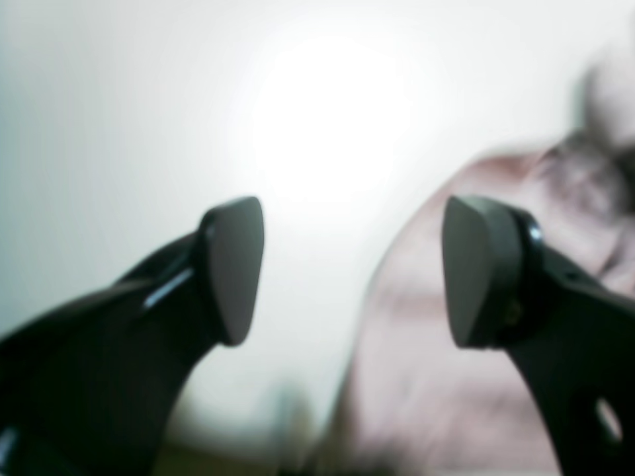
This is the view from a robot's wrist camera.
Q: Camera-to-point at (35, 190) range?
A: 0.180 meters, roughly.
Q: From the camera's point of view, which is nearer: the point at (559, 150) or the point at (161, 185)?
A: Pretty sure it's the point at (161, 185).
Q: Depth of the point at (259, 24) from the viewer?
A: It's 0.218 meters away.
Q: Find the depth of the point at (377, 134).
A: I'd say 0.224 meters.
